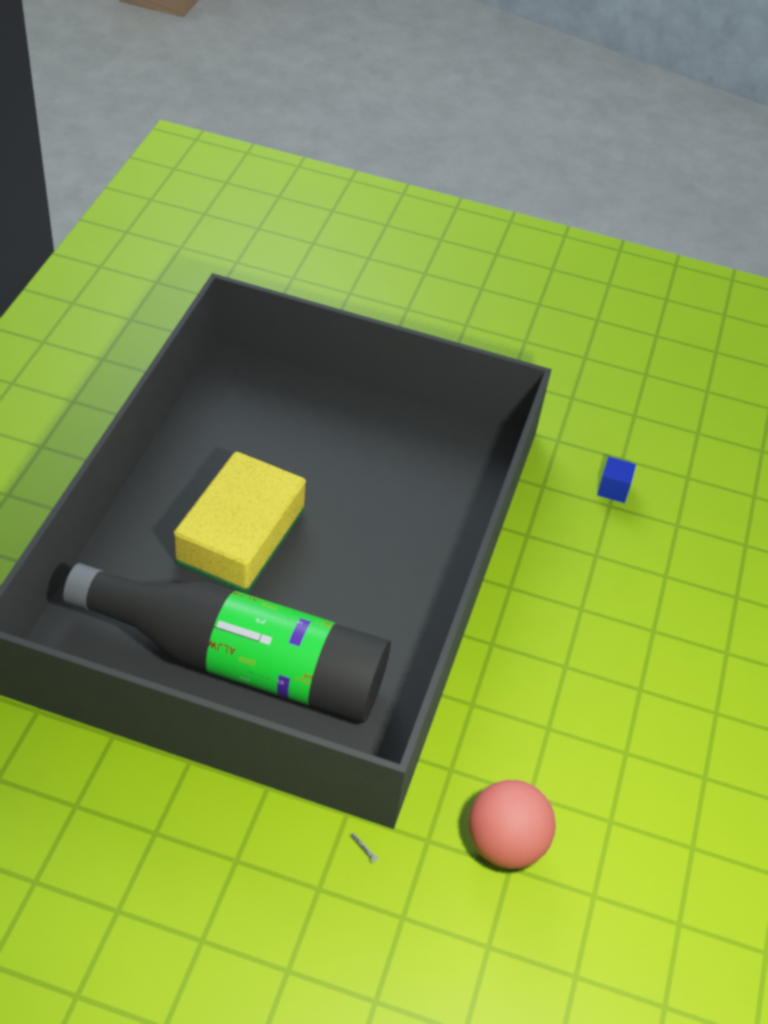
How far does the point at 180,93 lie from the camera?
118.35 inches

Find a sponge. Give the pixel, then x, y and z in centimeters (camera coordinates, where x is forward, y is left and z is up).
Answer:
(239,522), at (99.0, 10.8, -0.8)

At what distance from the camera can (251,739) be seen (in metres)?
0.85

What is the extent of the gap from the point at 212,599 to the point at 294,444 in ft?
0.73

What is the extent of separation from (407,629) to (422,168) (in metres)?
2.09

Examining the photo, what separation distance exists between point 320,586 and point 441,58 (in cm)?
248.8

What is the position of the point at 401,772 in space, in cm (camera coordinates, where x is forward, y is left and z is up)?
(82.5, -1.1, -16.3)

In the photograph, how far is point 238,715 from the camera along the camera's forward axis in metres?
0.84

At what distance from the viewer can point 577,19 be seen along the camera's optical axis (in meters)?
3.29

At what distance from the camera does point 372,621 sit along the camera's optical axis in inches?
38.91

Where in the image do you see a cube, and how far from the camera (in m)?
[616,479], 1.077 m

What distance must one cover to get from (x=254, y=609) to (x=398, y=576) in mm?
147

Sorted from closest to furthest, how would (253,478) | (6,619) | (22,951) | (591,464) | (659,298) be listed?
(22,951) → (6,619) → (253,478) → (591,464) → (659,298)

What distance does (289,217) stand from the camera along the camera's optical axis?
130.6 centimetres

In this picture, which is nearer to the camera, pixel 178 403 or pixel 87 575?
pixel 87 575

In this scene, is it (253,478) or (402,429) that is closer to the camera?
(253,478)

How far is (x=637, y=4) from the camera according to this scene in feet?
10.45

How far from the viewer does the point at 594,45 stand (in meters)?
3.30

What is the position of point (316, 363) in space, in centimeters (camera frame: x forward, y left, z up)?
(115.6, 5.9, 13.0)
